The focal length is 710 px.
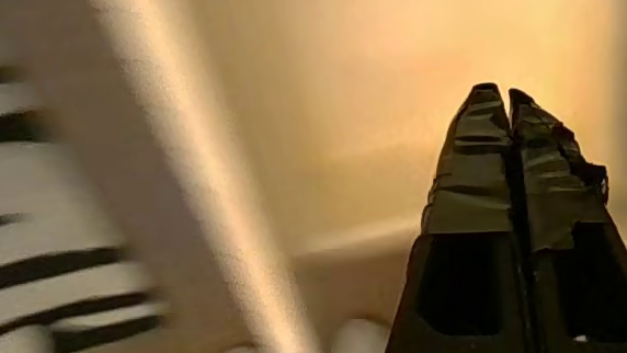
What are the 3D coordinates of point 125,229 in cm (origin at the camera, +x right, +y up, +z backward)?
(-19.8, -5.7, -81.3)

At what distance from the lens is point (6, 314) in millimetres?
821

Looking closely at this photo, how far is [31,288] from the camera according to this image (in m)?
0.81

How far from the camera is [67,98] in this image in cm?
72.1

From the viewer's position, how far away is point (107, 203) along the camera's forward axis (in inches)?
31.39

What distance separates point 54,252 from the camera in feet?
2.62

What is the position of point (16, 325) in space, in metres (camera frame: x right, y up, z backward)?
(-0.314, -0.160, -0.834)

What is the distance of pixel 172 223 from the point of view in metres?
0.84

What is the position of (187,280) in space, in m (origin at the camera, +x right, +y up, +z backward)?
(-0.145, -0.123, -0.888)

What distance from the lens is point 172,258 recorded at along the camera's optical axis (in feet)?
2.84

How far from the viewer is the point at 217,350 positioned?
959 mm

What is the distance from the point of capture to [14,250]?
30.76 inches
